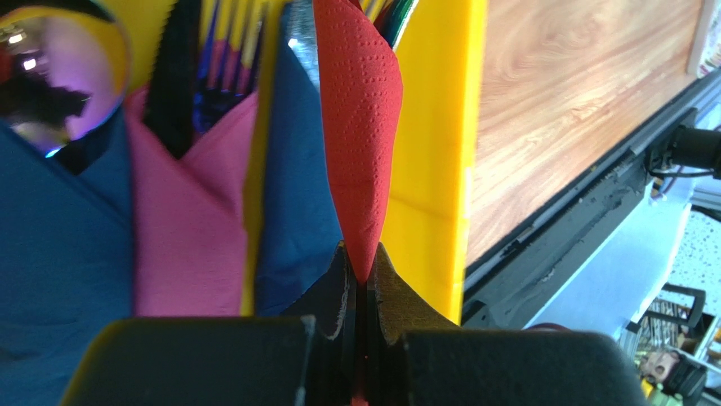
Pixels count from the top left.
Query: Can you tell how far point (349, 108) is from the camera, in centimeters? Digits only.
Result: 9.1
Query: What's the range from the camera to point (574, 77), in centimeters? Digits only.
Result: 35.8
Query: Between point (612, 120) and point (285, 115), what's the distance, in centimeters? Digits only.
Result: 45.1
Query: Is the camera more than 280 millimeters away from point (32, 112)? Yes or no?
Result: no
